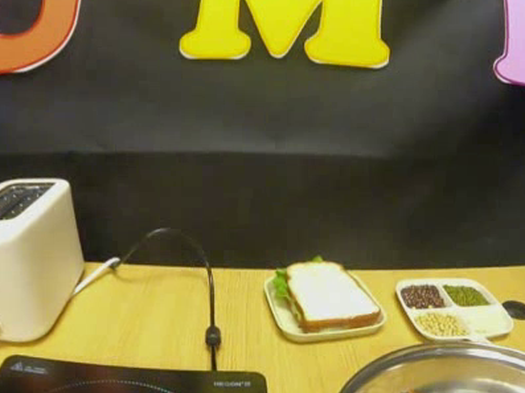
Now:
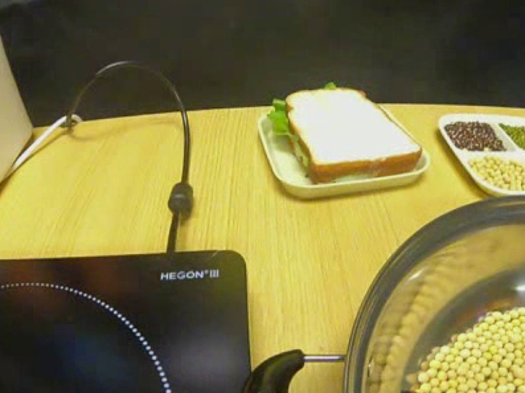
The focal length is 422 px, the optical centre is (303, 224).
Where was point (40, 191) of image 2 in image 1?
[99, 315]
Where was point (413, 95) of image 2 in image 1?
[380, 263]
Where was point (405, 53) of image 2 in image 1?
[377, 225]
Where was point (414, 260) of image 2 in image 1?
[370, 378]
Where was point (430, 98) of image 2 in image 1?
[393, 265]
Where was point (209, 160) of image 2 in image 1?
[229, 309]
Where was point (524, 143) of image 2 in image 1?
[460, 299]
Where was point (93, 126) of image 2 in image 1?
[134, 270]
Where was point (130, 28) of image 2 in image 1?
[167, 192]
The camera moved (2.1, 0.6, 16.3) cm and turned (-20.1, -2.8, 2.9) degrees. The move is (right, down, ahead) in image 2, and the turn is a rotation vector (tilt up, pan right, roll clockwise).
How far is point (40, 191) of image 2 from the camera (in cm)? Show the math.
Match in image 1: (99, 315)
Lens distortion: too large to triangulate
Depth: about 35.3 cm
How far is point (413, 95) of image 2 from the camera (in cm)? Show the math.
Match in image 1: (380, 263)
Lens distortion: too large to triangulate
Depth: about 56.4 cm
